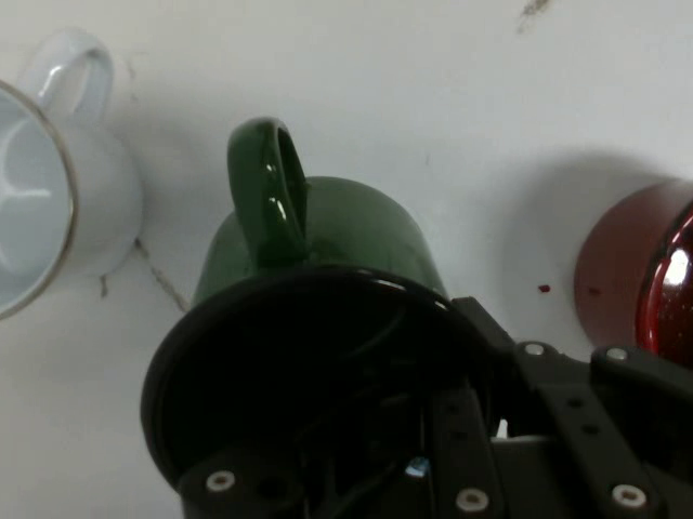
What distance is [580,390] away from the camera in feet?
0.406

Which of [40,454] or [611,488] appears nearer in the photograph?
[611,488]

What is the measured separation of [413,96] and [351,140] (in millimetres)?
32

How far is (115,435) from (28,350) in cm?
5.4

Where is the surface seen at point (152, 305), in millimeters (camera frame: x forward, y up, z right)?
(291, -21, -86)

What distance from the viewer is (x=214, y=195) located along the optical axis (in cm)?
28.6

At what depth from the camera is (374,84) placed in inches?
11.04

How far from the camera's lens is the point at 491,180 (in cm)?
28.2

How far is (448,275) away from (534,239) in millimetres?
40

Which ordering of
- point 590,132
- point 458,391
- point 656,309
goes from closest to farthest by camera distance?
point 458,391, point 656,309, point 590,132

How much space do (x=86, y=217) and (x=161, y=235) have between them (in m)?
0.065

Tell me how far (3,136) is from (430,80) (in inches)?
7.24

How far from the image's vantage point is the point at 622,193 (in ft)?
0.922

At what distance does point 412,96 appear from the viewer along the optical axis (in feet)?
0.920

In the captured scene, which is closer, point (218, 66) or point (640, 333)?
point (640, 333)

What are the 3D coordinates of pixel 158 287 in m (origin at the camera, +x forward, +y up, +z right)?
(0.290, -0.013, -0.083)

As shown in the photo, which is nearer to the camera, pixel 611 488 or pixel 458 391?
pixel 611 488

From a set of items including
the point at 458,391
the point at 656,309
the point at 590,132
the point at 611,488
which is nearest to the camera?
the point at 611,488

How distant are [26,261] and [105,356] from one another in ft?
0.176

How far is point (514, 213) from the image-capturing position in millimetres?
283

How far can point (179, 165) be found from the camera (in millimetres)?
285

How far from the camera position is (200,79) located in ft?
0.925

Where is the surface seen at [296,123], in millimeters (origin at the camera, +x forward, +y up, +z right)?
(283, 58, -22)
